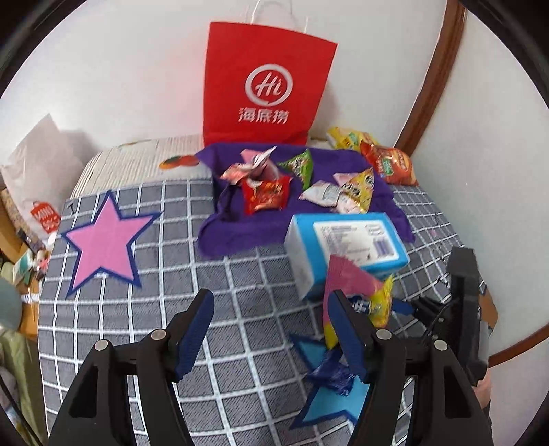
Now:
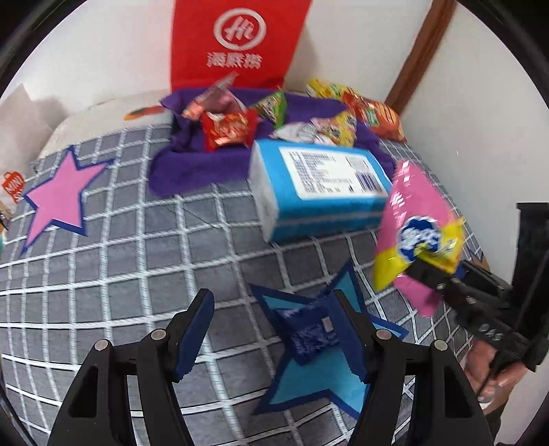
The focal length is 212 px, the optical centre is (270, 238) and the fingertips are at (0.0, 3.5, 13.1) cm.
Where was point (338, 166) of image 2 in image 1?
[359, 236]
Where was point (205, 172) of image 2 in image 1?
[248, 238]
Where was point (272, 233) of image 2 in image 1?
[307, 294]
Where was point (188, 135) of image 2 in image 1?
[228, 197]
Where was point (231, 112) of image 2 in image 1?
[268, 179]
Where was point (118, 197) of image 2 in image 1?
[168, 254]
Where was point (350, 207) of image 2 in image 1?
[368, 272]
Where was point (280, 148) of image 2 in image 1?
[314, 224]
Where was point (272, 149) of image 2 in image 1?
[307, 224]
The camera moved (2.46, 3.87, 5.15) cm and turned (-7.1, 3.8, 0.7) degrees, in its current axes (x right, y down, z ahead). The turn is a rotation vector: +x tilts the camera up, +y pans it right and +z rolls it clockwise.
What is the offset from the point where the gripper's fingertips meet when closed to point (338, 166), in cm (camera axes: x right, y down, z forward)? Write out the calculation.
Match in image 1: (359, 236)
Lens distortion: too large to triangulate
Estimated depth ≈ 20.0 cm
Right of the camera ≈ 6.9 cm
Down from the camera ≈ -7.3 cm
From the fingertips = (right, down, depth) - fingertips = (6.9, -7.3, 20.0) - (0.0, 3.5, 13.1) = (6.9, -10.8, 6.9) cm
Between the fingers? no
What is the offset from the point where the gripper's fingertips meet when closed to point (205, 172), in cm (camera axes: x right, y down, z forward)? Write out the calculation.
Match in image 1: (248, 238)
Lens distortion: too large to triangulate
Estimated depth ≈ 21.1 cm
Right of the camera ≈ -7.0 cm
Down from the camera ≈ -7.0 cm
From the fingertips = (right, down, depth) - fingertips = (-7.0, -7.0, 21.1) - (0.0, 3.5, 13.1) = (-7.0, -10.5, 8.0) cm
Between the fingers? no
